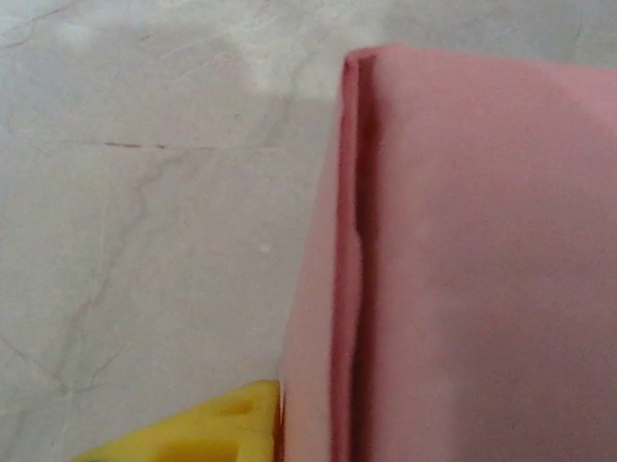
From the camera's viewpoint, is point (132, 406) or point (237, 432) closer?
point (237, 432)

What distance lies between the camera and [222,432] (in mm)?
71

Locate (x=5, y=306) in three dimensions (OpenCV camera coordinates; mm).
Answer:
(-76, 19, 126)

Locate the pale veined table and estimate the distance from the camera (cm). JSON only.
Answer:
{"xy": [79, 162], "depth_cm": 14.4}

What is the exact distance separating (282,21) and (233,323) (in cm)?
10.5

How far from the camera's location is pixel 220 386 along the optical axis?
0.411 ft

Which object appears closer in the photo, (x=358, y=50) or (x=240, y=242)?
(x=240, y=242)

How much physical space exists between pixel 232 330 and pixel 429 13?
0.435ft

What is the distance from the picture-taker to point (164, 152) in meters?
0.149

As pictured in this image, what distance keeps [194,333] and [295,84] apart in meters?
0.084

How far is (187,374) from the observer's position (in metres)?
0.125

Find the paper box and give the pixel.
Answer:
(537, 293)

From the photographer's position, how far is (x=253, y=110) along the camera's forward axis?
0.158 m

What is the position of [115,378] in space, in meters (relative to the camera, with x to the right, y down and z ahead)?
(-0.046, 0.036, 0.123)

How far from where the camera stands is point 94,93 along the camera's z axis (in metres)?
0.154

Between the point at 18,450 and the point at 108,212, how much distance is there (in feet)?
0.200

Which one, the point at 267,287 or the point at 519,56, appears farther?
the point at 519,56

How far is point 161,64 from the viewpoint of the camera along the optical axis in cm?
16.1

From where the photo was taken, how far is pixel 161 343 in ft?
0.419
